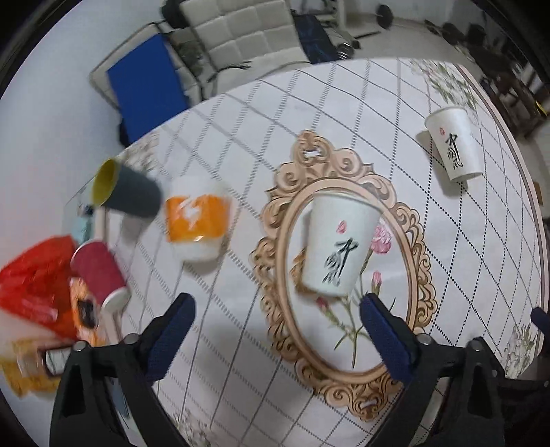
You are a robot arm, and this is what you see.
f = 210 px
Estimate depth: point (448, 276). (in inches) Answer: 7.9 inches or so.
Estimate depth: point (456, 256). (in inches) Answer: 7.9 inches or so.
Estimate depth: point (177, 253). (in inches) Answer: 8.6 inches or so.
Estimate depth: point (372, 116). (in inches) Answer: 9.8 inches or so.
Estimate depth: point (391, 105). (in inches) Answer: 9.7 inches or so.
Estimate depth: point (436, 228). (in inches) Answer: 8.4 inches or so.
